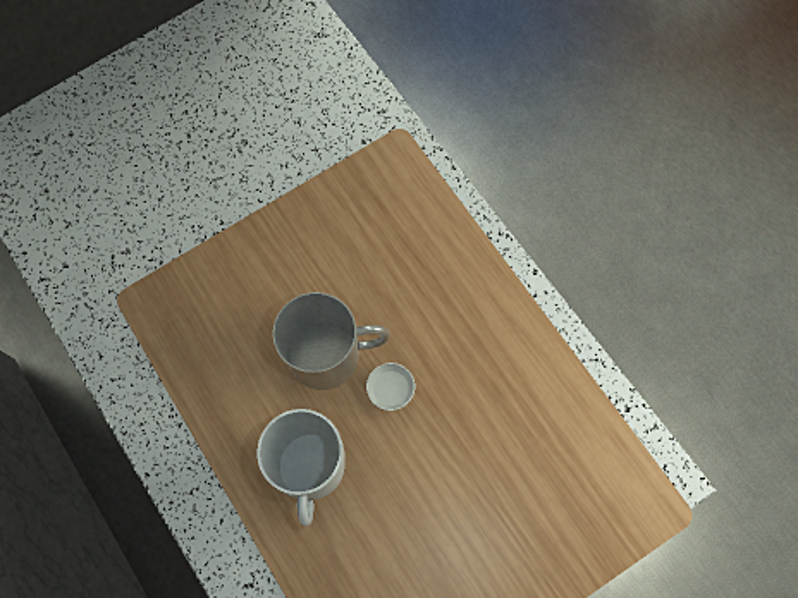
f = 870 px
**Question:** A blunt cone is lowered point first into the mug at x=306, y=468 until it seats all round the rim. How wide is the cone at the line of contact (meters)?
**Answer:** 0.08

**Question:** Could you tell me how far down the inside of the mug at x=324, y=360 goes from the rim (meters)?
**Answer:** 0.09

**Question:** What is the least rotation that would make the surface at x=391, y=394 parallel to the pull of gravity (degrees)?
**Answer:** 89

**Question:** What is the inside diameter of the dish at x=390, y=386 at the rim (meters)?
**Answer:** 0.05

